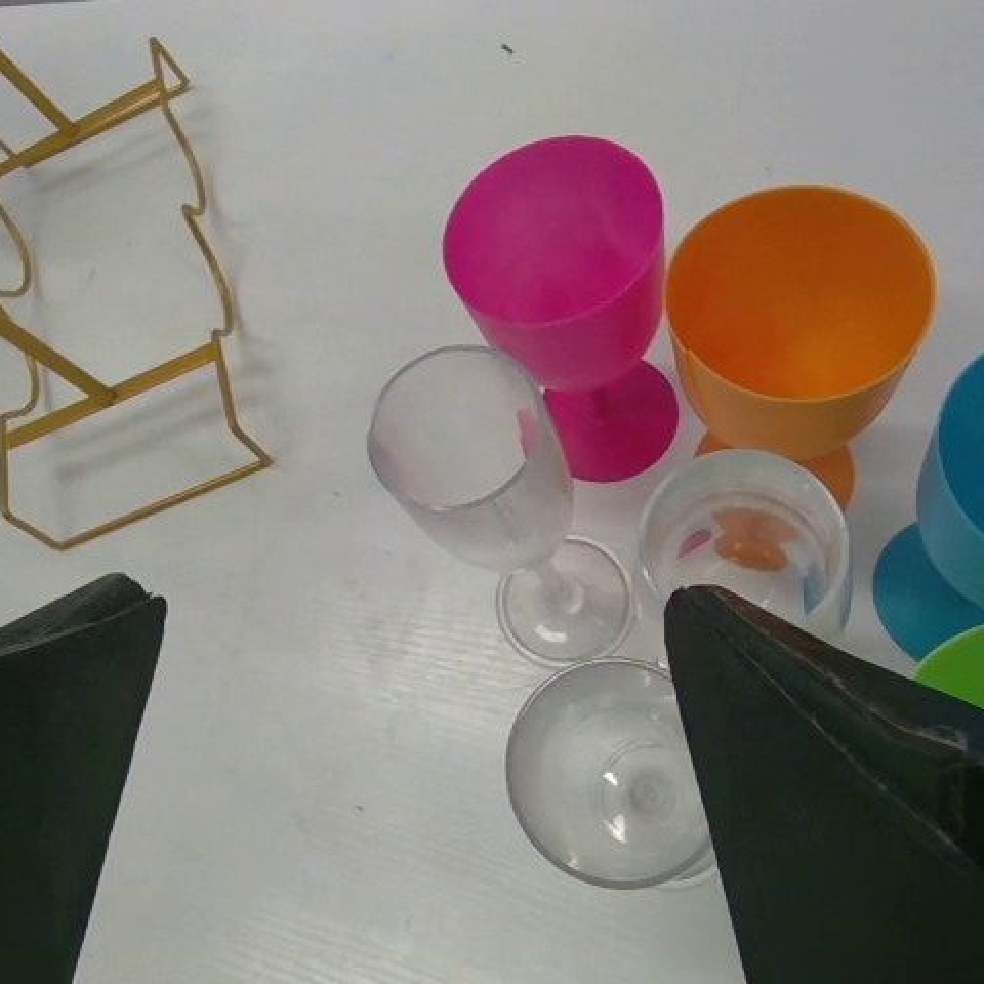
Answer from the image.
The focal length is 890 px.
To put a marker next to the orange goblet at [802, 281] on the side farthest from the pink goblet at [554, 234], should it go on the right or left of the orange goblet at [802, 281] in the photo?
right
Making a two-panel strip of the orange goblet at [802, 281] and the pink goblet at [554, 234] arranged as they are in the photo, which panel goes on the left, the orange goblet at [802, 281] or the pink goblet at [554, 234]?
the pink goblet
